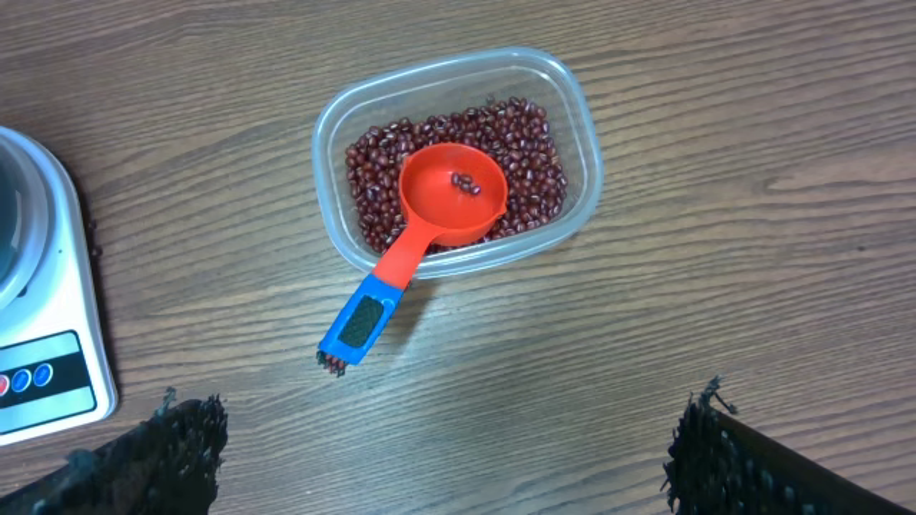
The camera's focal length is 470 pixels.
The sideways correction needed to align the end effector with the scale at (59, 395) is 26.0 centimetres to the left.
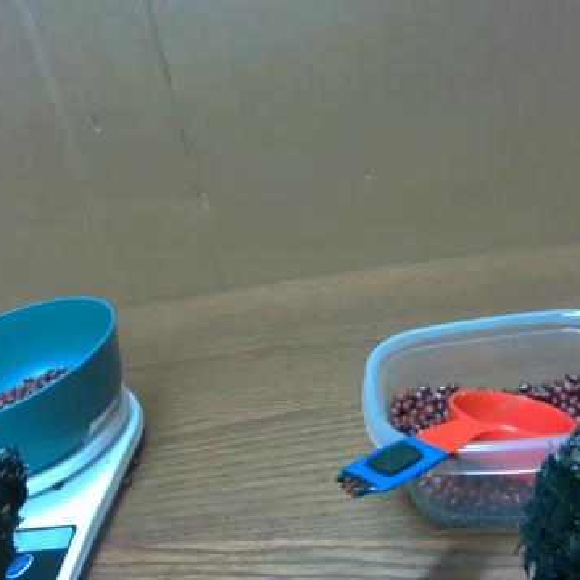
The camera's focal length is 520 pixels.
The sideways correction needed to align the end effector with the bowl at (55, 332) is 19.6 centimetres to the left.
